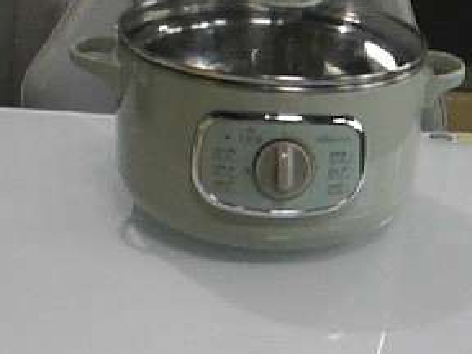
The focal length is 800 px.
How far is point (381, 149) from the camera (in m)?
0.584
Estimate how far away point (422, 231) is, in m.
0.678
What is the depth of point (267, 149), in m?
0.543
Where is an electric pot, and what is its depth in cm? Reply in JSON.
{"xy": [274, 97], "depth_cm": 53.4}
